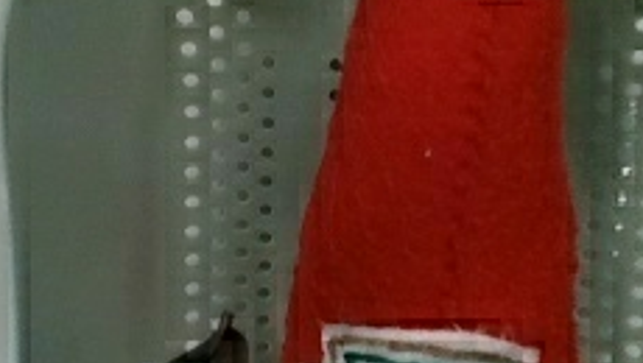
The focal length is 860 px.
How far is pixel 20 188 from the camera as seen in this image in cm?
21.0

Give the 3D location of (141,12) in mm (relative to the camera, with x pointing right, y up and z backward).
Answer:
(-43, 41, -207)

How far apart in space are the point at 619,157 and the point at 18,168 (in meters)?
0.146

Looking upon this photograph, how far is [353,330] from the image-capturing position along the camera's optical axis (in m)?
0.165

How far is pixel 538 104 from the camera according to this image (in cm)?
16.8

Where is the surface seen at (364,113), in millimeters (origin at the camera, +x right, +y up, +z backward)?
(8, 13, -167)

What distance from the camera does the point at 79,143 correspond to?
0.210 metres

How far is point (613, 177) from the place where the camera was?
8.29 inches

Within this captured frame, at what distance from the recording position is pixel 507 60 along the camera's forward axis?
0.164 m

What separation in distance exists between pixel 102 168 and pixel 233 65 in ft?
0.135

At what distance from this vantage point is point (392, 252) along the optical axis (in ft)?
0.538

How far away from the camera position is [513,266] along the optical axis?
0.541 feet

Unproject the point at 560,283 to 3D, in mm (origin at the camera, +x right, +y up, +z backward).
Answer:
(46, -20, -169)

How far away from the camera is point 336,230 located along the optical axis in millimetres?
168

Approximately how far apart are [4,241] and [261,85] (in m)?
0.075

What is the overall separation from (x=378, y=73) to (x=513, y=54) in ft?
0.082

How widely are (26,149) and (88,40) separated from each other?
1.22 inches
